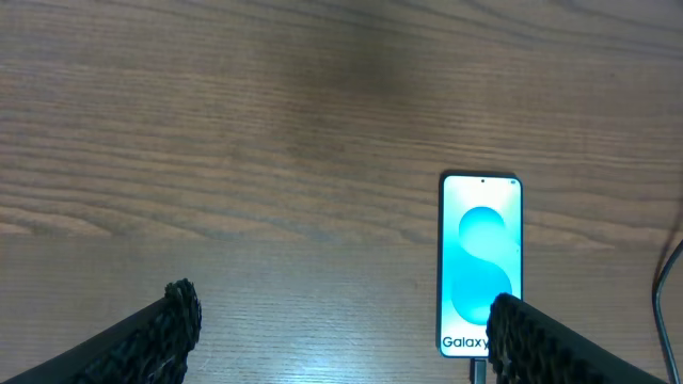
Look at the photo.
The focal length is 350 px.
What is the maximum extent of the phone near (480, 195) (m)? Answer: 0.160 meters
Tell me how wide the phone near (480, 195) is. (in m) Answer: 0.076 meters
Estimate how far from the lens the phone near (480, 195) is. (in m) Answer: 0.306 meters
